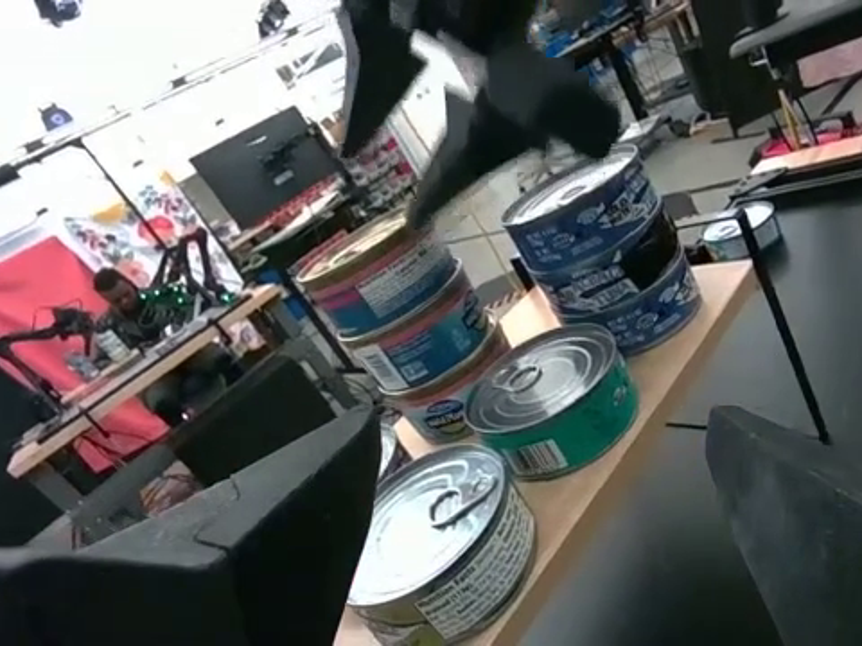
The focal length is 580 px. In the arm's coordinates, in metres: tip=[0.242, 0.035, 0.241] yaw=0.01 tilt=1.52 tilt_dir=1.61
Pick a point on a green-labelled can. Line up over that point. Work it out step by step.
Green-labelled can: at (559, 399)
Spot straight below the gripper: below the picture
Offset right in the picture ≈ -0.015 m
Offset up in the picture ≈ 0.140 m
Picture right, in the arm's axes = (cos(yaw), sin(yaw)) = (cos(0.01), sin(0.01)) = (1.000, 0.010)
Picture up, in the arm's axes = (-sin(yaw), cos(yaw)) = (-0.010, 1.000)
Move = offset right × picture right + offset up × picture up = -0.015 × (1.000, 0.010) + 0.140 × (-0.010, 1.000) = (-0.016, 0.140) m
Target = tip + move = (0.242, 0.035) + (-0.016, 0.140) = (0.226, 0.175) m
Length of the move = √((-0.016)² + 0.140²) = 0.141 m
Lined up before the move (within 0.02 m)? 0.141 ≥ 0.02, so no
